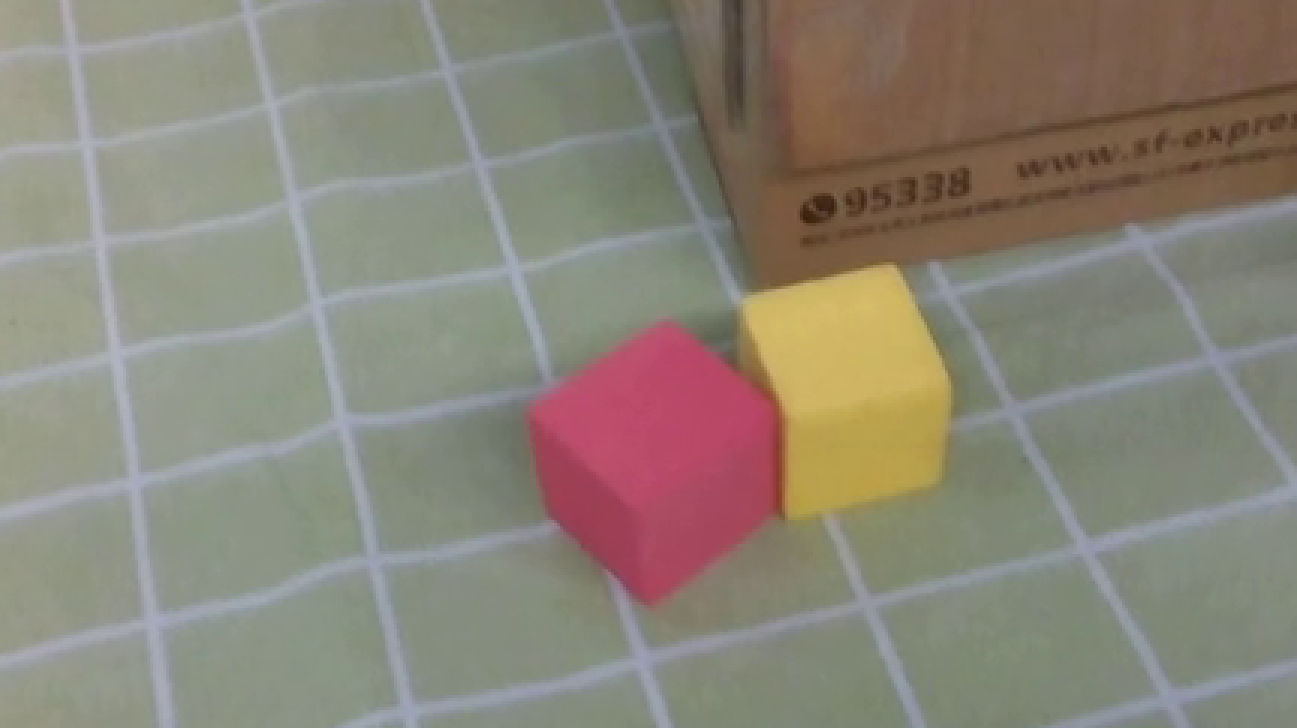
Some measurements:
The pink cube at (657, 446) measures 5.4 cm across.
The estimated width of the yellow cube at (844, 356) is 3.7 cm.
